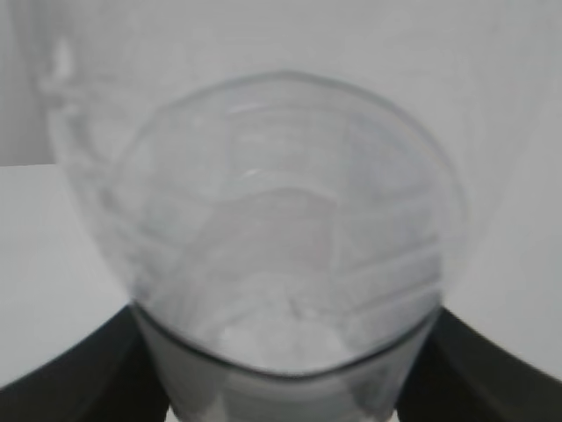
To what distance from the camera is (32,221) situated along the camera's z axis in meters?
0.386

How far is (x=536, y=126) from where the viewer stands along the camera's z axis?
0.328m

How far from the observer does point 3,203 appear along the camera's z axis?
0.385 meters

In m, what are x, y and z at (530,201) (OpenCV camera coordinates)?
(0.190, 0.005, 0.334)

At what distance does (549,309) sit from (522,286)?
0.024m

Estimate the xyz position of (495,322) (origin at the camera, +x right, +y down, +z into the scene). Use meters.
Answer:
(0.177, 0.106, 0.363)

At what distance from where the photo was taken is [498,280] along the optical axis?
0.356m

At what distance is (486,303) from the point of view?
0.365 m

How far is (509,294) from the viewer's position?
0.352m

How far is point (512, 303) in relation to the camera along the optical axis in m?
0.352

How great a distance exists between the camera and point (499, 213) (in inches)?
13.63

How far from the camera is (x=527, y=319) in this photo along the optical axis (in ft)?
1.136

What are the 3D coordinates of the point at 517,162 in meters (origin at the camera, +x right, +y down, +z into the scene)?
(0.182, -0.026, 0.336)
